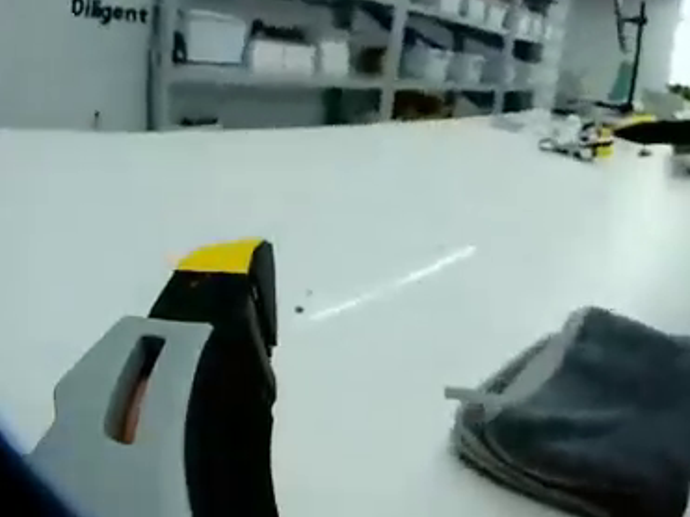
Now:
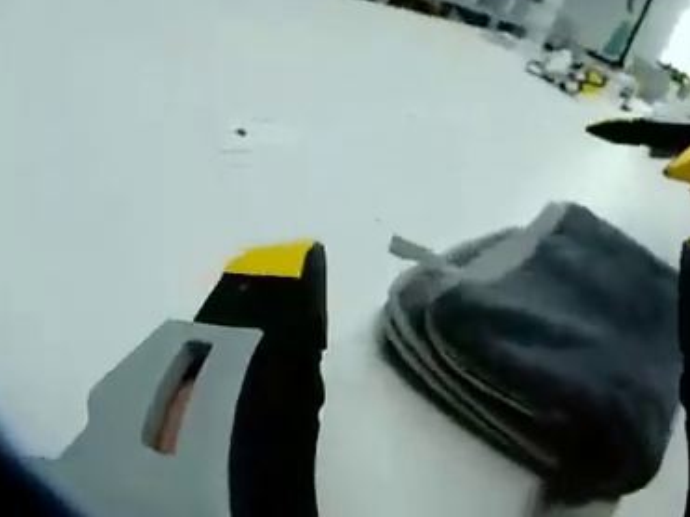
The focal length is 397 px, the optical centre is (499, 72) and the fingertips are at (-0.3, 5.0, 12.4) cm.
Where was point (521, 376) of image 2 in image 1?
[568, 466]
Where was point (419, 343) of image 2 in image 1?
[485, 451]
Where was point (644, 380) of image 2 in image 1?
[667, 445]
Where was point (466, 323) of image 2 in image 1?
[516, 434]
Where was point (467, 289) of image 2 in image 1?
[511, 411]
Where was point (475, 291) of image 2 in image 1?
[517, 411]
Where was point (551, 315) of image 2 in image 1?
[583, 414]
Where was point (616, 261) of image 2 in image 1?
[635, 351]
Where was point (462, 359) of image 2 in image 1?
[519, 459]
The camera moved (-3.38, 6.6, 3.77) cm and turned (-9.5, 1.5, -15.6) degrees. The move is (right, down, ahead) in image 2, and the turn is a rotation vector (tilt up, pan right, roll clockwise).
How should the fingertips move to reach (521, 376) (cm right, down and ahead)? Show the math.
Match in image 1: (568, 466)
Lens distortion: too large to triangulate
Depth by eye ≈ 13.3 cm
Right of the camera ≈ 1.0 cm
Down from the camera ≈ 13.0 cm
From the fingertips = (right, down, depth) − fingertips = (1.0, 13.0, 13.3) − (-0.3, 5.0, 12.4) = (1.3, 8.0, 0.9) cm
Between the fingers? no
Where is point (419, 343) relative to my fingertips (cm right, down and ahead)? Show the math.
Match in image 1: (485, 451)
Lens distortion: too large to triangulate
Depth by eye ≈ 16.2 cm
Right of the camera ≈ -4.0 cm
Down from the camera ≈ 13.6 cm
From the fingertips = (right, down, depth) − fingertips = (-4.0, 13.6, 16.2) − (-0.3, 5.0, 12.4) = (-3.7, 8.6, 3.8) cm
Between the fingers? no
